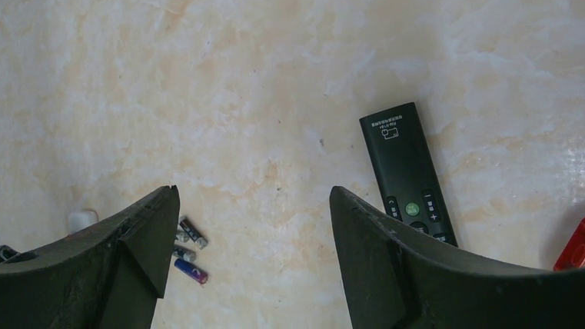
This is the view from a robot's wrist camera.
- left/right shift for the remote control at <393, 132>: right: 9.7cm
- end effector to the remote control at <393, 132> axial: 7.7cm
